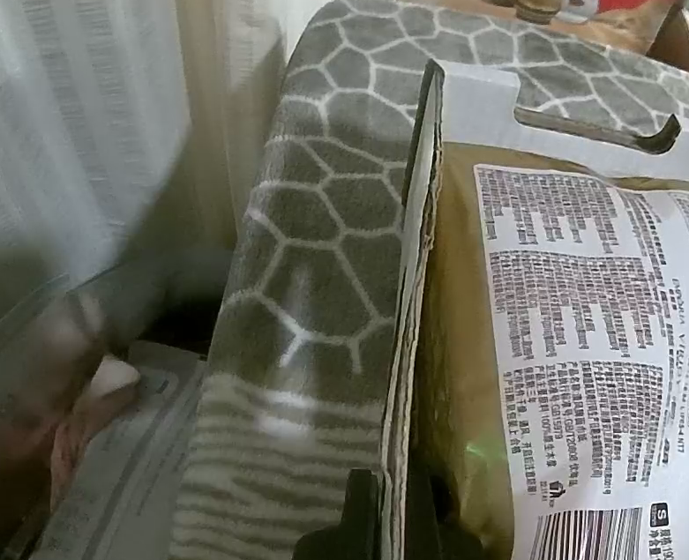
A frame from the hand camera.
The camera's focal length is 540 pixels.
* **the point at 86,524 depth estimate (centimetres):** 35.5
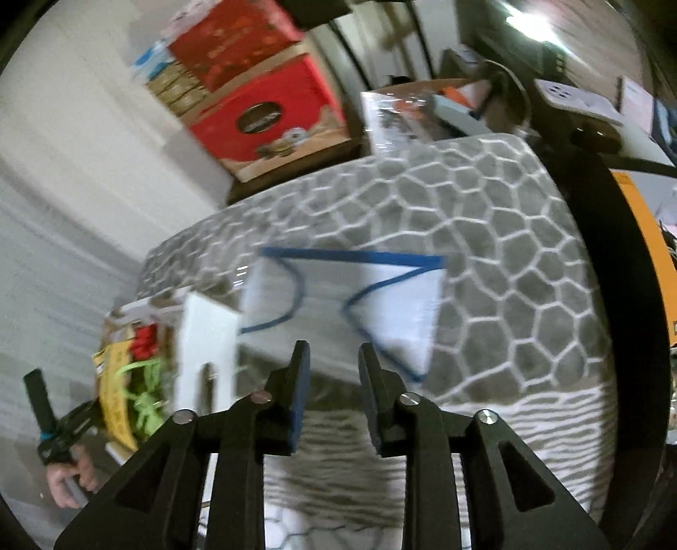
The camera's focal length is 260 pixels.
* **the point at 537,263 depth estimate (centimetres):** 14.1
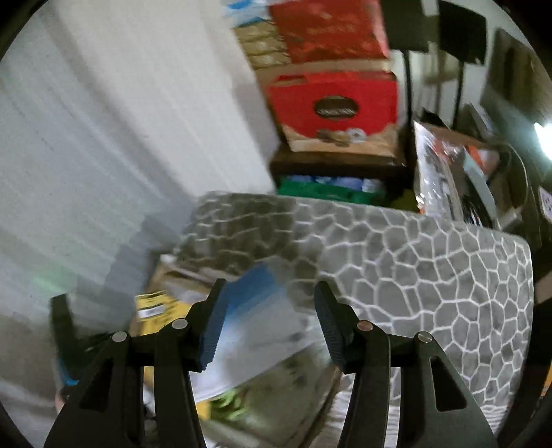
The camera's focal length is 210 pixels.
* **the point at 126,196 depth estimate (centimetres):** 38.6
